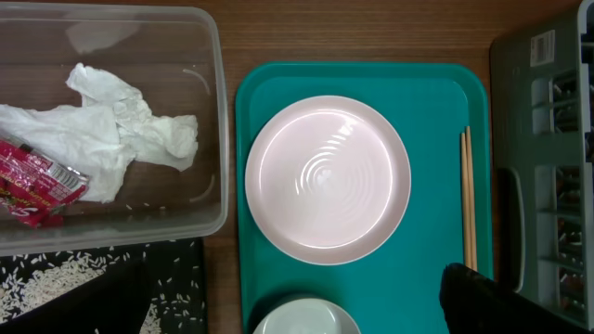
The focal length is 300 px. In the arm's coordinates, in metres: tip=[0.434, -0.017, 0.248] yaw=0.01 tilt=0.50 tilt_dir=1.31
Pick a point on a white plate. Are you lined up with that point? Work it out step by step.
White plate: pixel (329, 167)
Where the gripper would land: (263, 204)
Error right in the image ≈ 0.073 m
Error up in the image ≈ 0.041 m
Image right, in the arm's axes = (cos(yaw), sin(yaw)) = (cos(0.01), sin(0.01)) = (1.000, 0.010)
Image up, in the arm's axes = (-sin(yaw), cos(yaw)) = (-0.010, 1.000)
Move = error right × image right + error up × image up = 0.073 × (1.000, 0.010) + 0.041 × (-0.010, 1.000) = (0.073, 0.042) m
Goal = tip + move = (0.434, -0.017) + (0.073, 0.042) = (0.507, 0.025) m
Distance to move = √(0.073² + 0.042²) = 0.084 m
Lined up (within 0.02 m)? 0.084 ≥ 0.02, so no
